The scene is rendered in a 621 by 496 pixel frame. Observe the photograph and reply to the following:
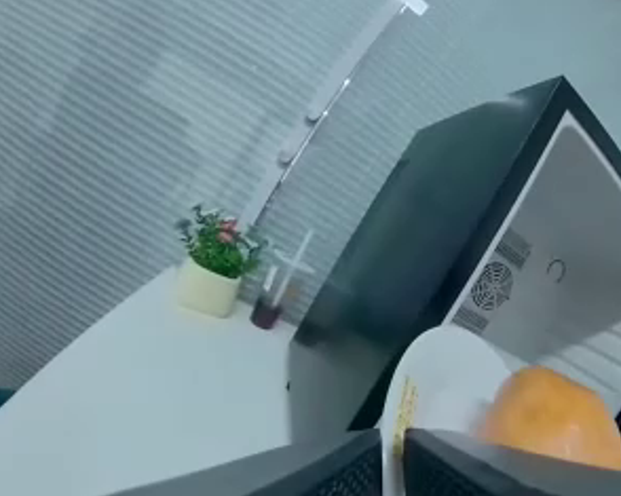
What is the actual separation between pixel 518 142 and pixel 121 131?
2.461 feet

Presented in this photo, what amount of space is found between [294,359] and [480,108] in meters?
0.443

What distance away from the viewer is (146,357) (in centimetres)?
39.6

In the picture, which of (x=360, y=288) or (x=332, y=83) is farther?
(x=332, y=83)

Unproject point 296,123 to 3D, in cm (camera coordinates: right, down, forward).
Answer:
(-3.6, -26.5, 67.6)

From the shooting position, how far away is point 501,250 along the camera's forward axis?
0.440 m

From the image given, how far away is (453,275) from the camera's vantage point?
22.3 cm

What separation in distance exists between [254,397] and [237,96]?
1.903 ft

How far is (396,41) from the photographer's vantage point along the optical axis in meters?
0.648

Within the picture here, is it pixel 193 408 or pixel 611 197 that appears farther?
pixel 193 408

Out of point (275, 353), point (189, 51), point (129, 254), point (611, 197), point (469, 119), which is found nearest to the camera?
point (611, 197)

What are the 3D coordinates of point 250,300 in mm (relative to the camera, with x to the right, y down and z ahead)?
(-134, 115, 713)

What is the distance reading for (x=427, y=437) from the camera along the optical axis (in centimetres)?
8.9

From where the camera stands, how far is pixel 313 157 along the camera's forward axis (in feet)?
2.276

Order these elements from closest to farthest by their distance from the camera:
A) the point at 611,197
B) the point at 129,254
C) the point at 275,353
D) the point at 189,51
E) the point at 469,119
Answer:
the point at 611,197, the point at 469,119, the point at 275,353, the point at 189,51, the point at 129,254

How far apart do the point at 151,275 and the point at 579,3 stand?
4.628 feet

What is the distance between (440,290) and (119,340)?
39.5 centimetres

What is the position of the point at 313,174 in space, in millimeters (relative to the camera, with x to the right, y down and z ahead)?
(4, -162, 701)

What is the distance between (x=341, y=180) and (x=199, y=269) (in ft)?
1.141

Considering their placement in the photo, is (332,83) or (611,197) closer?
(611,197)

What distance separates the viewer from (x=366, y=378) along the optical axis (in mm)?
253

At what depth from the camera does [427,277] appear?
0.802ft

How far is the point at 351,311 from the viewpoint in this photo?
36.8 centimetres
